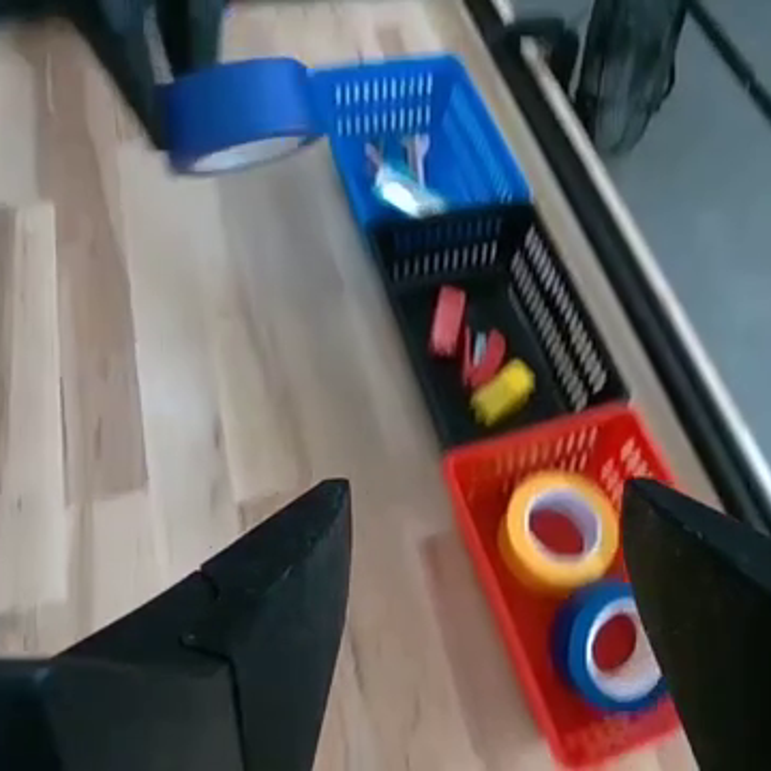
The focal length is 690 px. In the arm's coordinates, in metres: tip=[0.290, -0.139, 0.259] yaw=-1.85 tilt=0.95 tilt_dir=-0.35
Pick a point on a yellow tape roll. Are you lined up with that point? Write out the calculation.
Yellow tape roll: at (557, 525)
Spot straight below the gripper: (394, 729)
Offset right in the image: about 0.089 m
Offset up in the image: about 0.104 m
Image right, in the arm's axes = (cos(yaw), sin(yaw)) = (cos(-1.85), sin(-1.85)) = (-0.276, -0.961)
Image up, in the arm's axes = (-sin(yaw), cos(yaw)) = (0.961, -0.276)
Move = offset right * image right + offset up * image up = 0.089 * (-0.276, -0.961) + 0.104 * (0.961, -0.276) = (0.075, -0.114) m
Target = tip + move = (0.290, -0.139) + (0.075, -0.114) = (0.365, -0.253) m
Distance to move = sqrt(0.075^2 + (-0.114)^2) = 0.136 m
Lined up (within 0.02 m)? 0.136 >= 0.02, so no
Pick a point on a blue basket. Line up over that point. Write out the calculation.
Blue basket: at (418, 140)
Spot straight below the gripper: (394, 729)
Offset right in the image: about 0.004 m
Offset up in the image: about 0.387 m
Image right, in the arm's axes = (cos(yaw), sin(yaw)) = (cos(-1.85), sin(-1.85)) = (-0.276, -0.961)
Image up, in the arm's axes = (-sin(yaw), cos(yaw)) = (0.961, -0.276)
Move = offset right * image right + offset up * image up = 0.004 * (-0.276, -0.961) + 0.387 * (0.961, -0.276) = (0.371, -0.111) m
Target = tip + move = (0.290, -0.139) + (0.371, -0.111) = (0.661, -0.250) m
Distance to move = sqrt(0.371^2 + (-0.111)^2) = 0.387 m
Lined up to begin with (within 0.02 m)? 0.387 >= 0.02, so no
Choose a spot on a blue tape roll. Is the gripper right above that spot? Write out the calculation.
Blue tape roll: at (236, 112)
Spot straight below the gripper: (394, 729)
Offset right in the image: about -0.073 m
Offset up in the image: about 0.171 m
Image right, in the arm's axes = (cos(yaw), sin(yaw)) = (cos(-1.85), sin(-1.85)) = (-0.276, -0.961)
Image up, in the arm's axes = (-sin(yaw), cos(yaw)) = (0.961, -0.276)
Move = offset right * image right + offset up * image up = -0.073 * (-0.276, -0.961) + 0.171 * (0.961, -0.276) = (0.184, 0.023) m
Target = tip + move = (0.290, -0.139) + (0.184, 0.023) = (0.474, -0.116) m
Distance to move = sqrt(0.184^2 + 0.023^2) = 0.185 m
Lined up (within 0.02 m)? 0.185 >= 0.02, so no
